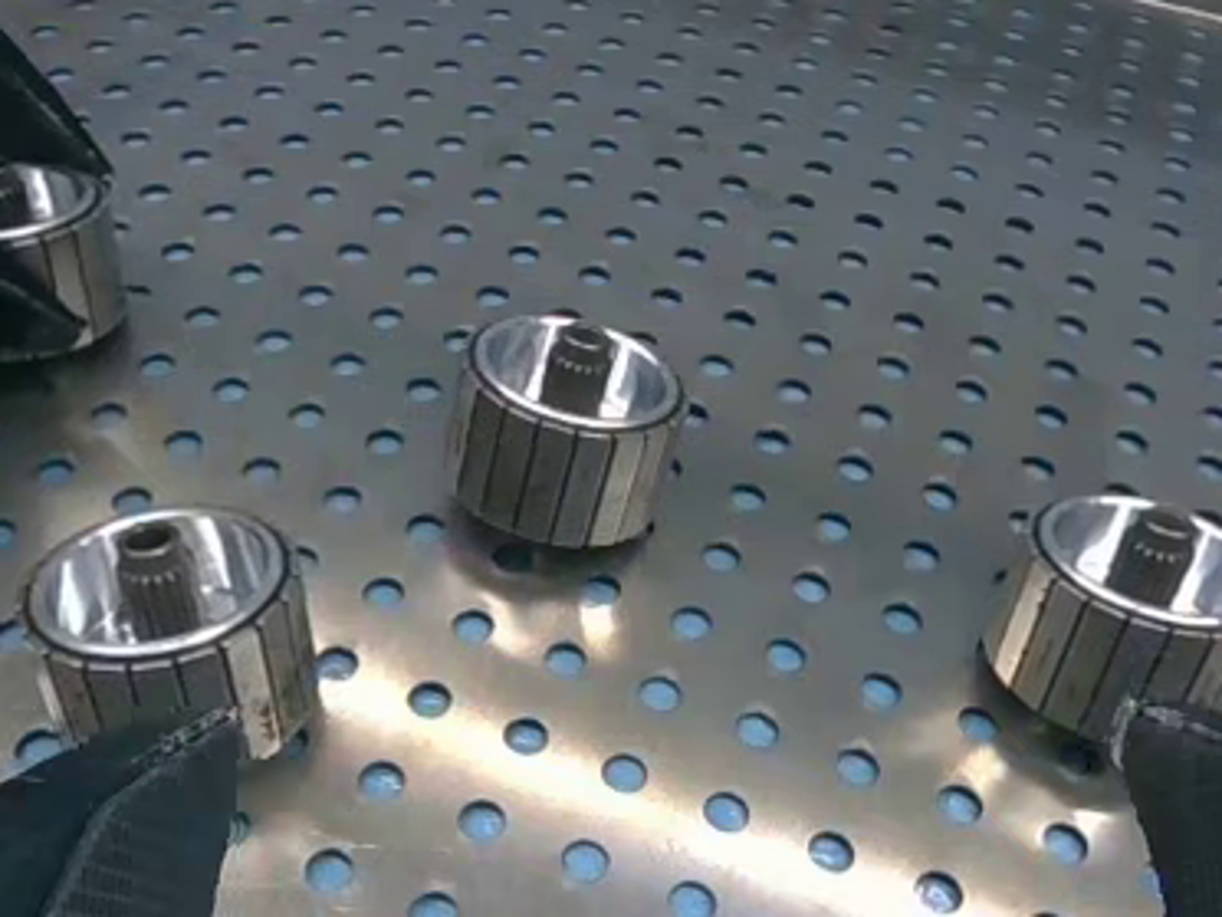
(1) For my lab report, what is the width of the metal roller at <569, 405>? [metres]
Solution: approximately 0.034 metres
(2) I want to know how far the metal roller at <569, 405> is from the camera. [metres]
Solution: approximately 0.207 metres
